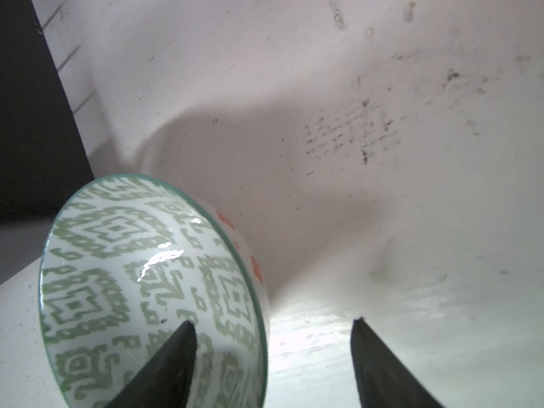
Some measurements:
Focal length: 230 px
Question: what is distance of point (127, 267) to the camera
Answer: 13.7 cm

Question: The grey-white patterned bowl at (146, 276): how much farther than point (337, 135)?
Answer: 2.6 cm

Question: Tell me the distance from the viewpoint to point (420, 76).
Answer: 10.3 cm

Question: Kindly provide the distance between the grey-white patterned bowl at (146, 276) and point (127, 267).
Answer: 1.2 cm

